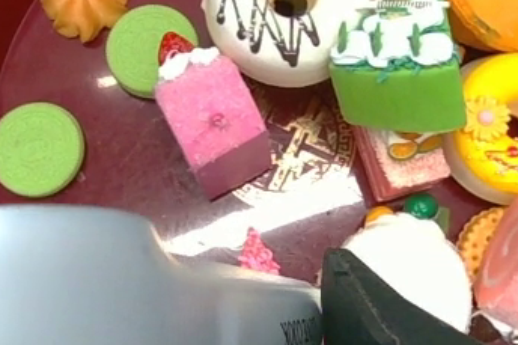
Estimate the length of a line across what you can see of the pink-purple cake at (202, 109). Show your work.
Physical size ≈ 3.3 cm
Edges: (171, 126), (247, 87)
Size in the image = √((247 − 171)² + (126 − 87)²) = 85 px
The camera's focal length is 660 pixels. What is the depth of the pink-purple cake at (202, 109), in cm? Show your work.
Depth = focal length × physical size / size in the image = 660 × 3.3 / 85 = 25.6 cm
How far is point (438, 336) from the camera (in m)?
0.092
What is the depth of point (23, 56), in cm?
31.7
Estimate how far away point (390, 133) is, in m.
0.267
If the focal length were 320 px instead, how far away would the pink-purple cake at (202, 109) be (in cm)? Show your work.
Depth = focal length × physical size / size in the image = 320 × 3.3 / 85 = 12.4 cm
